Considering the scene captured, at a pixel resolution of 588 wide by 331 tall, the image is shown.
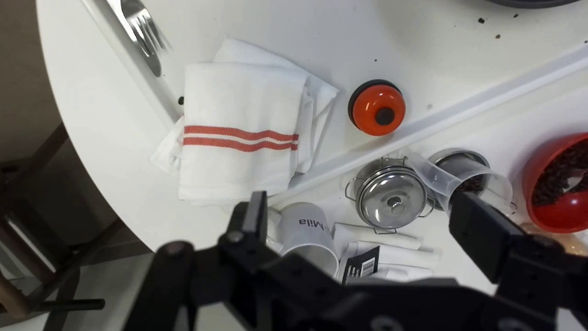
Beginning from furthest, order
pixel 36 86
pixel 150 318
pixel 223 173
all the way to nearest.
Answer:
pixel 36 86
pixel 223 173
pixel 150 318

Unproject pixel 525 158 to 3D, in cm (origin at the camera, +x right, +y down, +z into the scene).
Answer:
(34.3, -1.1, 49.9)

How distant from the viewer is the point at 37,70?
1.052m

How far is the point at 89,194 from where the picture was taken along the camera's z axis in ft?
4.166

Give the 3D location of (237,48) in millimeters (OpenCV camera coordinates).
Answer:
(-67, -141, 401)

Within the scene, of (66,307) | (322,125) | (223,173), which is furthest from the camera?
(66,307)

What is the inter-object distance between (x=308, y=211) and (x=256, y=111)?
0.185 metres

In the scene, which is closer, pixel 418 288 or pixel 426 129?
pixel 418 288

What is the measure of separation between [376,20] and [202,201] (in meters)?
0.303

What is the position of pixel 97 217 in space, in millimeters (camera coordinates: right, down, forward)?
(-769, 199, 1322)

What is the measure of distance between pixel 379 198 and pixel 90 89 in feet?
1.294

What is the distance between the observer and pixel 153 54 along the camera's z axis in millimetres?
400

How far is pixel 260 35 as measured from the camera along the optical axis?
1.305 ft

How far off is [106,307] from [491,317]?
1.319m

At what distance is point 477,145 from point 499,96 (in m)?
0.078

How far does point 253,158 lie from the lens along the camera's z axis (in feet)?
1.317

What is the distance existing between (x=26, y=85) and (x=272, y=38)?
41.85 inches

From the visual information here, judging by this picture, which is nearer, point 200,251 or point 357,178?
point 200,251

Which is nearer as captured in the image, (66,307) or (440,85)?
(440,85)

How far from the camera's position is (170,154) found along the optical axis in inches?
16.21

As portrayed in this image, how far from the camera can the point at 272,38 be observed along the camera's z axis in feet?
1.313

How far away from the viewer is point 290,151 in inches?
16.28

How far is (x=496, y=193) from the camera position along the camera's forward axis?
464 mm
